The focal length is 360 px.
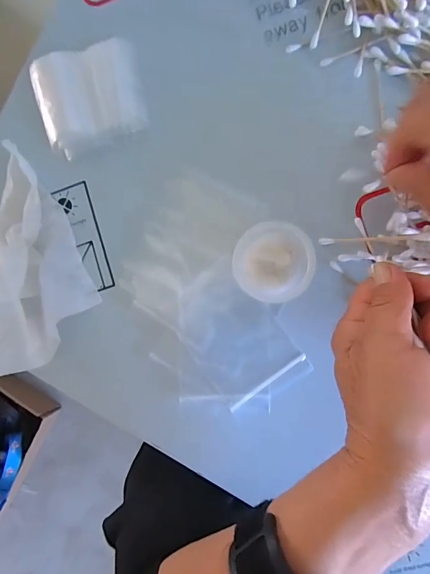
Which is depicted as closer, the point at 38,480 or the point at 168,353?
the point at 168,353

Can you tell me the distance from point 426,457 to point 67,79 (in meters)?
0.348

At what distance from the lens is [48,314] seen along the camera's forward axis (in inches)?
10.87

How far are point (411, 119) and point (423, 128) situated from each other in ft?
0.034

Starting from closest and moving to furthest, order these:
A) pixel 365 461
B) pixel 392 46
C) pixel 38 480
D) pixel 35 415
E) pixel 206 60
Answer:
pixel 365 461 → pixel 392 46 → pixel 206 60 → pixel 35 415 → pixel 38 480

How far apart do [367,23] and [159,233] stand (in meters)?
0.211

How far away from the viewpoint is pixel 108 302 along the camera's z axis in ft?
0.948

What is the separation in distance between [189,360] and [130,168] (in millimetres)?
158

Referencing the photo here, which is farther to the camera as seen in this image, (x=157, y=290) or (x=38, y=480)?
(x=38, y=480)

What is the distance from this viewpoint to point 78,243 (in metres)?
0.296

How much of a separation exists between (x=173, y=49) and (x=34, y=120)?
0.410 feet

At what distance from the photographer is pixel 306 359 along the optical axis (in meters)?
0.271

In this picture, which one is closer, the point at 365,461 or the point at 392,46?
the point at 365,461

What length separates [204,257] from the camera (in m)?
0.276

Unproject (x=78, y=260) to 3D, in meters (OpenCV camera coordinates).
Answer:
(-0.110, -0.022, 0.294)

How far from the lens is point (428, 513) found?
0.167m

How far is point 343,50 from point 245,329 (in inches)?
8.71

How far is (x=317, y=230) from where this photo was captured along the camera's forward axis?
27.4 centimetres

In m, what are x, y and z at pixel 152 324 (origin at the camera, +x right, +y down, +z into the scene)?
(-0.048, 0.029, 0.280)

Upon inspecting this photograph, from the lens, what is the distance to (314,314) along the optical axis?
0.274 meters

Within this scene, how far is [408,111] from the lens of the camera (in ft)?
0.639

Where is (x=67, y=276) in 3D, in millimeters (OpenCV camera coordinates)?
(-116, -8, 287)

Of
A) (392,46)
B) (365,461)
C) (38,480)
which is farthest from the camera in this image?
(38,480)
